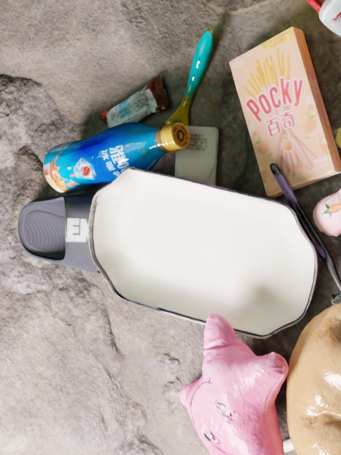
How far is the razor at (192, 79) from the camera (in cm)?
72.3
